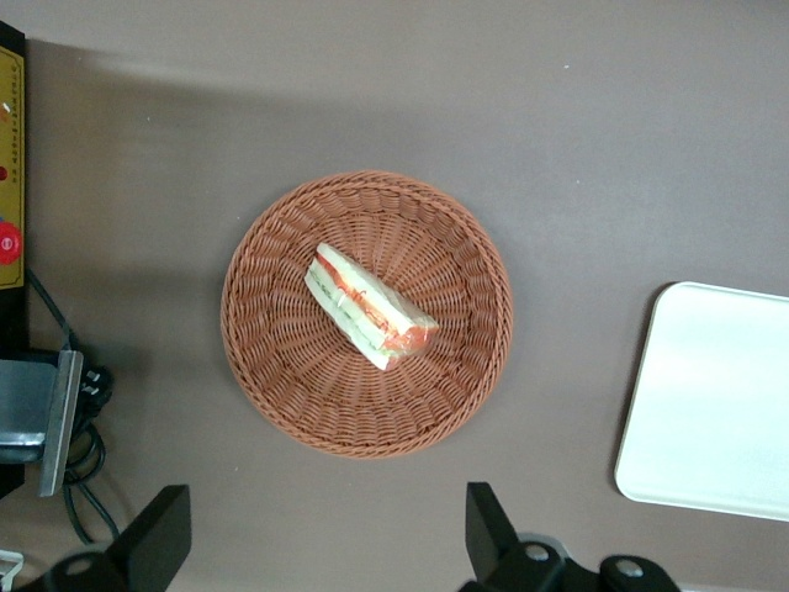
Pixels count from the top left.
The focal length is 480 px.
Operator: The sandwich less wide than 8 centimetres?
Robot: yep
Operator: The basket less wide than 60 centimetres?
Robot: yep
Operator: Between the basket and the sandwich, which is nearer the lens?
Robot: the sandwich
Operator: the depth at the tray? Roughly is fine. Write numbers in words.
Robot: fifty-six centimetres
